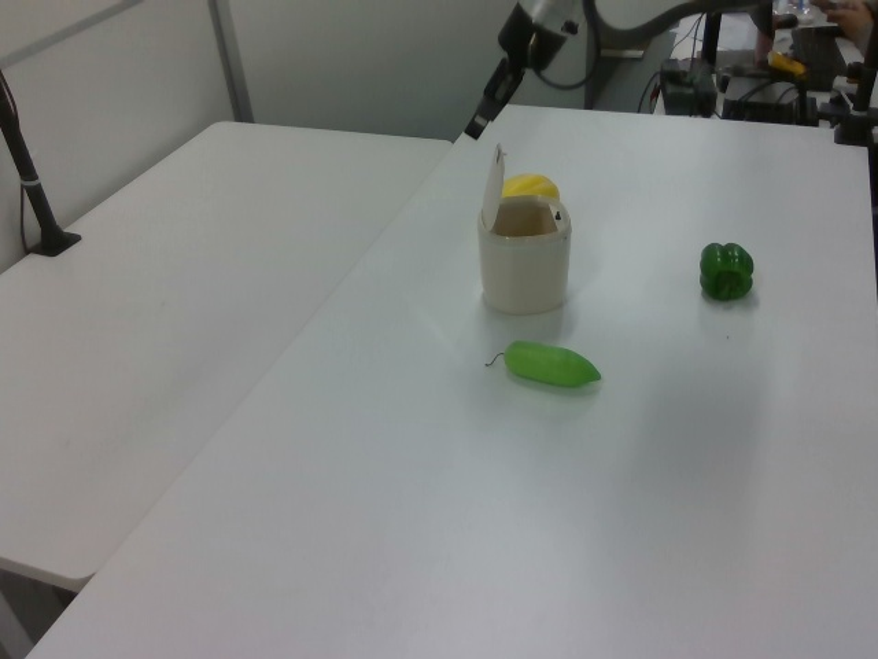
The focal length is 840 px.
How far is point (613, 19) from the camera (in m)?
0.857
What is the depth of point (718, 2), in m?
0.824
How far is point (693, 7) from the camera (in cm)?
83.3
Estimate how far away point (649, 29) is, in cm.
85.7
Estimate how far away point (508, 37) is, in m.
1.015
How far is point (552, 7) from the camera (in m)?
0.966
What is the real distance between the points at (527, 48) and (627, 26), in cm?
17.6
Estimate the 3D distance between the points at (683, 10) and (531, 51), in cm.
21.8
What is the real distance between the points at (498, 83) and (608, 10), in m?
0.214
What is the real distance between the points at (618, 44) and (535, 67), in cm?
15.7
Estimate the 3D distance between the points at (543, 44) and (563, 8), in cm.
5.1
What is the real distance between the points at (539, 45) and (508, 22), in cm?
5.2
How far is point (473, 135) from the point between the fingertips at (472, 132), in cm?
0.8
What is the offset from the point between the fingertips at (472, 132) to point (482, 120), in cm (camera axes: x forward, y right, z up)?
-2.7, 1.2, 1.0
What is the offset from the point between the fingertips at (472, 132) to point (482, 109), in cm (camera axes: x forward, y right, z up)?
-5.6, 1.0, 1.7
